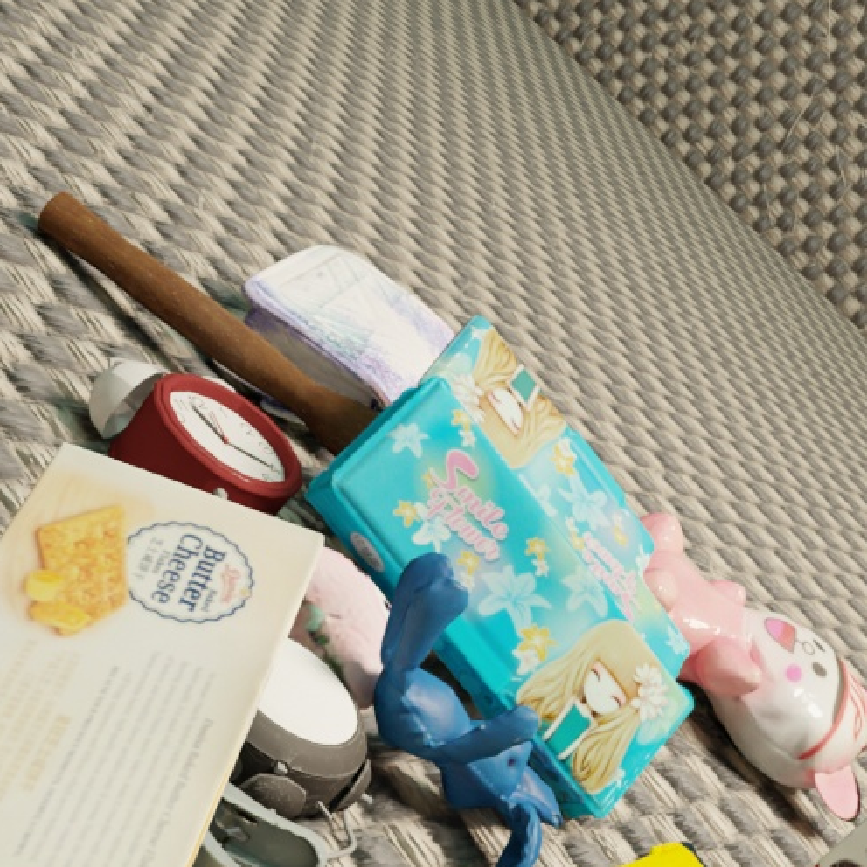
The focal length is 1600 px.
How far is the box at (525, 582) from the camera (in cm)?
84.0
